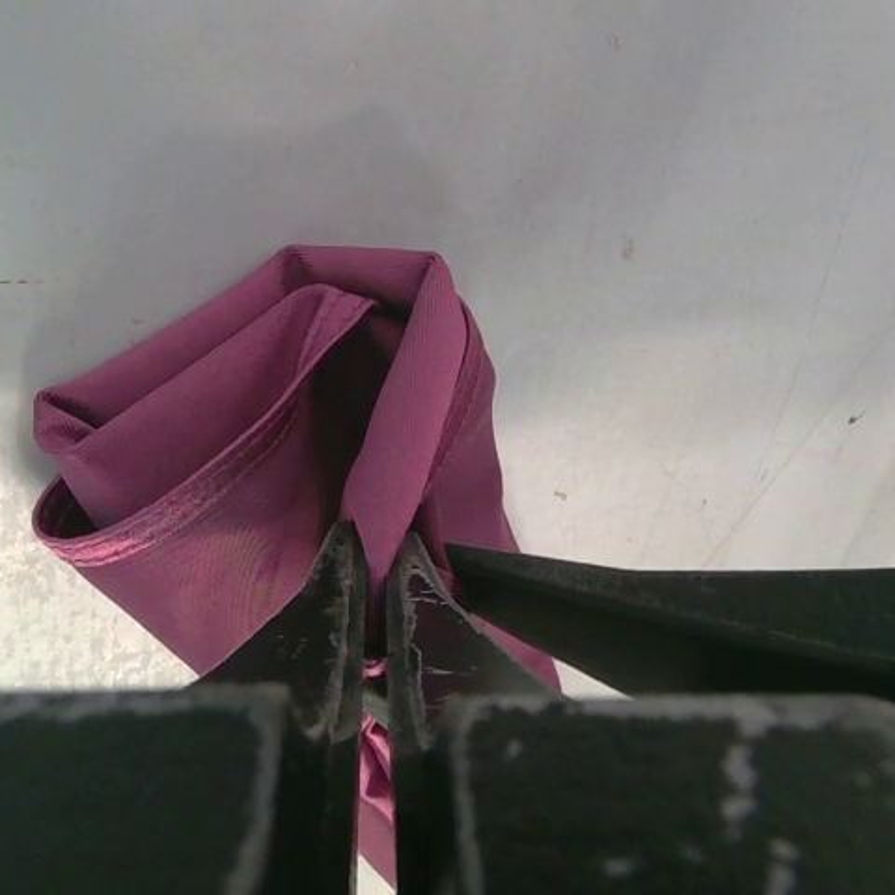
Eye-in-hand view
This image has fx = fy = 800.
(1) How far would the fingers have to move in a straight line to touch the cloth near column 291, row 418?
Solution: 29 millimeters.
